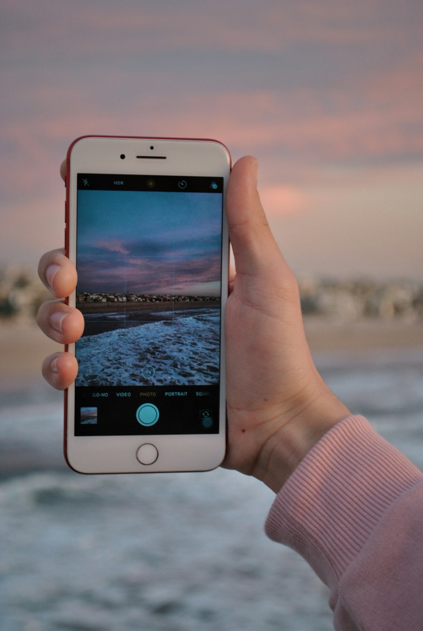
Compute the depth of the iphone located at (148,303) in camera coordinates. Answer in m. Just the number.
0.367
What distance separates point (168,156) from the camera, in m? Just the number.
0.368
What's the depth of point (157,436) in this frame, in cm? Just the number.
36.6
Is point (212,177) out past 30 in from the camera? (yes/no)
no
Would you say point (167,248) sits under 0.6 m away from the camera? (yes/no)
yes
